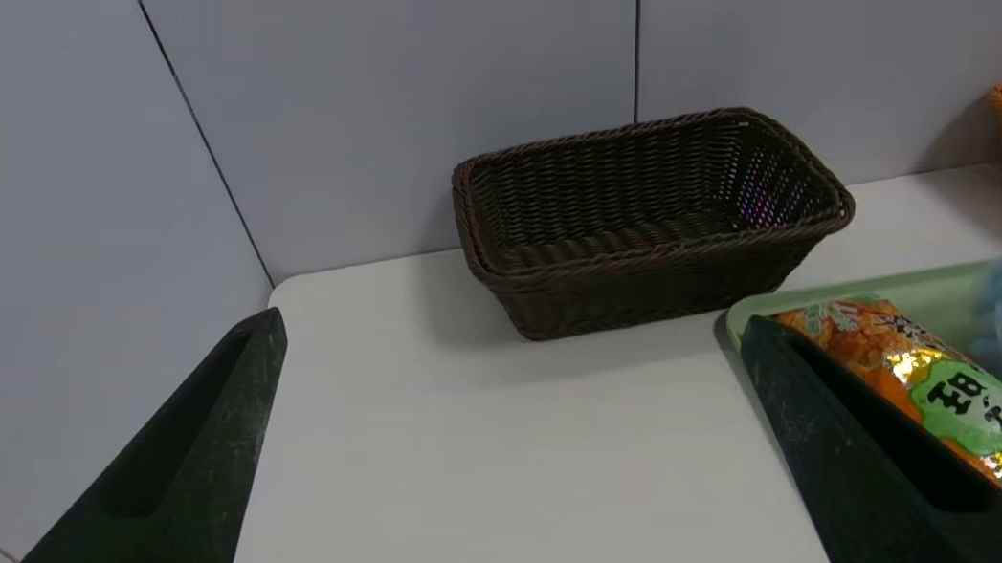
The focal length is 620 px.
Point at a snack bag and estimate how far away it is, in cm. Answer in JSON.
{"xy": [970, 409], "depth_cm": 36.6}
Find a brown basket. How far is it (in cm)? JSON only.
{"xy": [634, 223], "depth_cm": 63.2}
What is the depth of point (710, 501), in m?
0.41
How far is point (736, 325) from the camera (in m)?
0.51
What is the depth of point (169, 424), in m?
0.09
